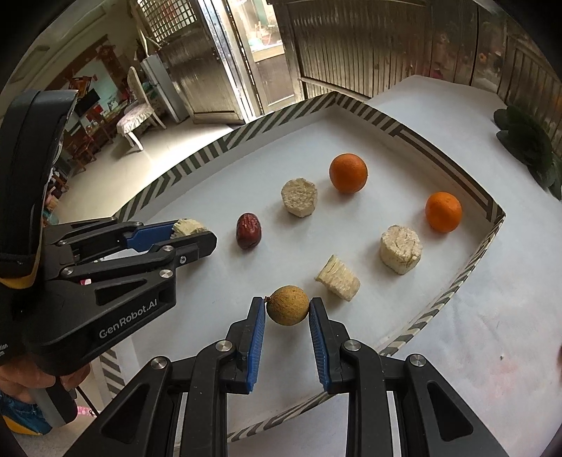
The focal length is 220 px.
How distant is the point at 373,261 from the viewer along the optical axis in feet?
0.467

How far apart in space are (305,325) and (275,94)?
2038mm

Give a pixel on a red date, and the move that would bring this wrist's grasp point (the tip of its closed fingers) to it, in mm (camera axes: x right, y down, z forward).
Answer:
[248, 230], offset (-25, -50, 24)

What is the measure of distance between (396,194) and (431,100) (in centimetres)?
26.3

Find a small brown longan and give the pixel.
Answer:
(287, 305)

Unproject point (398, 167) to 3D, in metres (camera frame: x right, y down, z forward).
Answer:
(0.110, -0.077, 0.173)

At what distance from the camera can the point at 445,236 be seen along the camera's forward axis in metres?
0.136

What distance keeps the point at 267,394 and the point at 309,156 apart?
8.08 inches

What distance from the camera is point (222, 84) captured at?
1.340 metres

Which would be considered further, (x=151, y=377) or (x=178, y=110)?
(x=178, y=110)

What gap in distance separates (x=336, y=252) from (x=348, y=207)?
4.1cm

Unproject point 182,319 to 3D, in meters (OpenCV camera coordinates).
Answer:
(-0.078, 0.054, 0.151)

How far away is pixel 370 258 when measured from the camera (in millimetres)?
144

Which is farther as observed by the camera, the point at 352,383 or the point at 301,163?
the point at 301,163

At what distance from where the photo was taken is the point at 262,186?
19.3 centimetres

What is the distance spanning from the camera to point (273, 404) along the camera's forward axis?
0.112m

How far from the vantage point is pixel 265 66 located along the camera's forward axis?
4.313 feet

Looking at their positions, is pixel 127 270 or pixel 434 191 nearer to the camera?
pixel 127 270

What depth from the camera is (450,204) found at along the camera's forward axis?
0.396 ft
